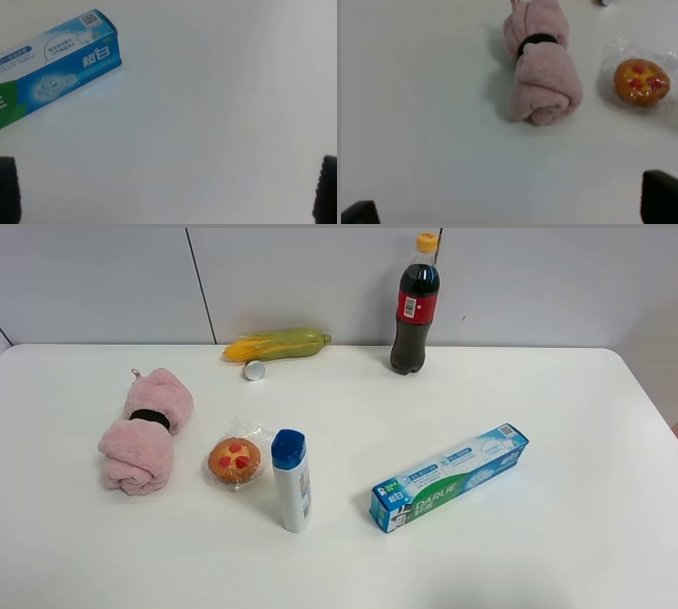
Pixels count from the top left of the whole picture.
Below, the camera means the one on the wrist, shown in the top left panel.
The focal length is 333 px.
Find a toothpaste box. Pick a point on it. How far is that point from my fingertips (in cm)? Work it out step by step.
Where the fingertips would meet: at (174, 185), depth ≈ 11.6 cm
Toothpaste box: at (26, 91), depth ≈ 39.1 cm
Forward = object depth - fingertip depth = 39.1 - 11.6 = 27.5 cm
Right of the fingertips ≈ -16.0 cm
Down from the fingertips ≈ -1.8 cm
Distance = √(forward² + right² + down²) = √(27.5² + (-16.0)² + (-1.8)²) = 31.9 cm
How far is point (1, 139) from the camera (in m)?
0.395
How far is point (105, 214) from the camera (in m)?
0.340
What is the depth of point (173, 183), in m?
0.358
